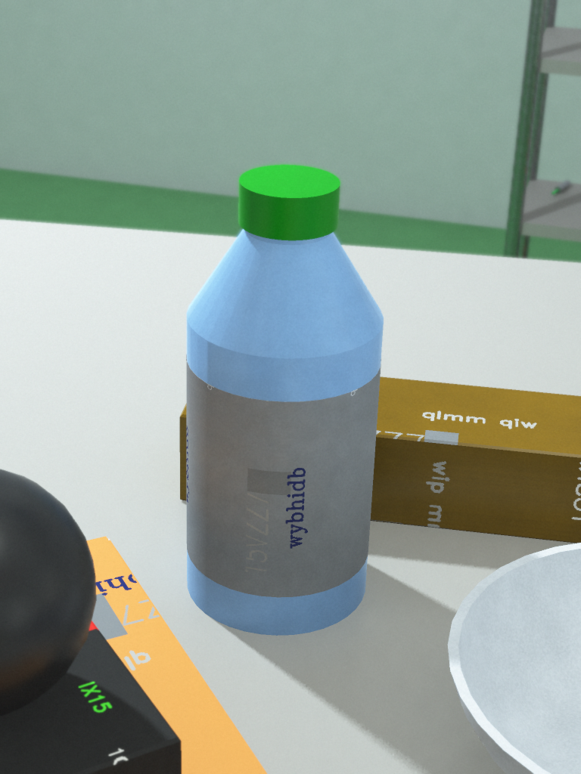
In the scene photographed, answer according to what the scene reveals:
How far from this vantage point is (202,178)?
3.308 metres

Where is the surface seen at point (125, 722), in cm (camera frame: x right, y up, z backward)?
(-3.8, -7.7, -32.6)

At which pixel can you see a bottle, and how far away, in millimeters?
(281, 414), 423 millimeters

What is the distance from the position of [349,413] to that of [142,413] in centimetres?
17.8

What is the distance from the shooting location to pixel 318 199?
411mm

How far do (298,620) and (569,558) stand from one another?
0.289 ft

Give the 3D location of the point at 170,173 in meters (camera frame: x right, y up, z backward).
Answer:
(-0.279, 0.497, -3.324)

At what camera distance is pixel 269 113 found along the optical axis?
10.493ft

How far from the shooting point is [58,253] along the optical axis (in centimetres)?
74.3

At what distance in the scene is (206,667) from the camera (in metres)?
0.444

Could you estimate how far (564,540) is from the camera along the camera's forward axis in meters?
0.513

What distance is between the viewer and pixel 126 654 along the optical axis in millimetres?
400

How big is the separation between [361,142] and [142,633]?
9.311ft

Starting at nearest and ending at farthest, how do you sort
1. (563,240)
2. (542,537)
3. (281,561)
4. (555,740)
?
(555,740)
(281,561)
(542,537)
(563,240)

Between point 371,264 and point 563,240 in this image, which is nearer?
point 371,264

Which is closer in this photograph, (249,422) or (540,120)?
(249,422)

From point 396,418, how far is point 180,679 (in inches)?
6.26

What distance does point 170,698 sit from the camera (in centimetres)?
38.4
